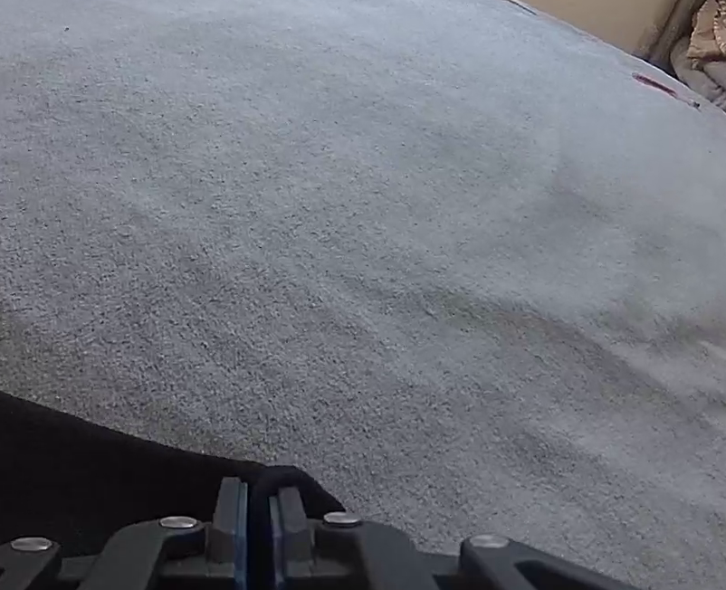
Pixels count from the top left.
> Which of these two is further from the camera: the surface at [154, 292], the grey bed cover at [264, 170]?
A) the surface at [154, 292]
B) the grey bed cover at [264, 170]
B) the grey bed cover at [264, 170]
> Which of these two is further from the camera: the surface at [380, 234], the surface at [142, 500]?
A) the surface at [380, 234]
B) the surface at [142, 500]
A) the surface at [380, 234]
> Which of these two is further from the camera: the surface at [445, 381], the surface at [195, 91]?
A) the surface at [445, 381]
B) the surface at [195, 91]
B) the surface at [195, 91]
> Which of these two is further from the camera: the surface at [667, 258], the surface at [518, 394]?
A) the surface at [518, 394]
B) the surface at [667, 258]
B) the surface at [667, 258]
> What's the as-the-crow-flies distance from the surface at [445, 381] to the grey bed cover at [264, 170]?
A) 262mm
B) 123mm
B) 123mm
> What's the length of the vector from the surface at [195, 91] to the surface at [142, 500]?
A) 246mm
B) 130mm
A) 246mm
